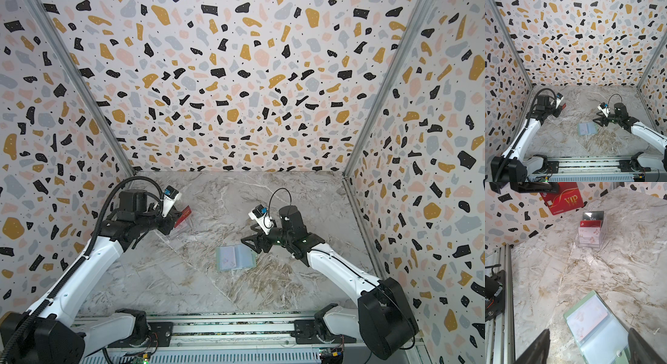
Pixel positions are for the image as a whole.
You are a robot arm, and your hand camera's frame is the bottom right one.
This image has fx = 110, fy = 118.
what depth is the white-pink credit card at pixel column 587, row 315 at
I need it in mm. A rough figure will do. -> 266
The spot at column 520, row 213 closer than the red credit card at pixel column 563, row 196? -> no
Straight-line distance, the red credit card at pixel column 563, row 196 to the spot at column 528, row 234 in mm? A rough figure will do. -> 500
